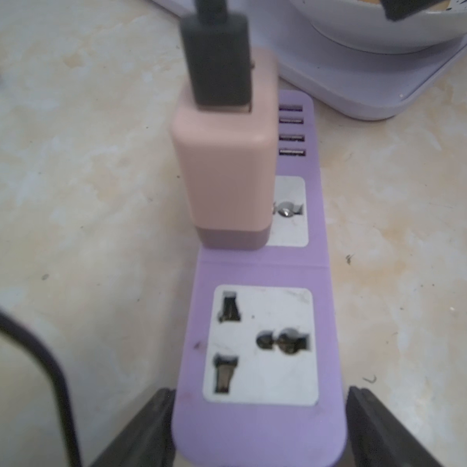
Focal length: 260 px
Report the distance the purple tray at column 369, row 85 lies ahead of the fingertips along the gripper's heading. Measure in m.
Approximately 0.155 meters.
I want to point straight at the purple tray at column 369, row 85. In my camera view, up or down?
Up.
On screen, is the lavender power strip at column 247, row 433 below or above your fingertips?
Below.
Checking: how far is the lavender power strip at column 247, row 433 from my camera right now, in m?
Approximately 0.064 meters.
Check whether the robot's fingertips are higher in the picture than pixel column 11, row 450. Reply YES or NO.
YES.
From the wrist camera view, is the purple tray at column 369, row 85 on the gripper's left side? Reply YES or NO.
NO.
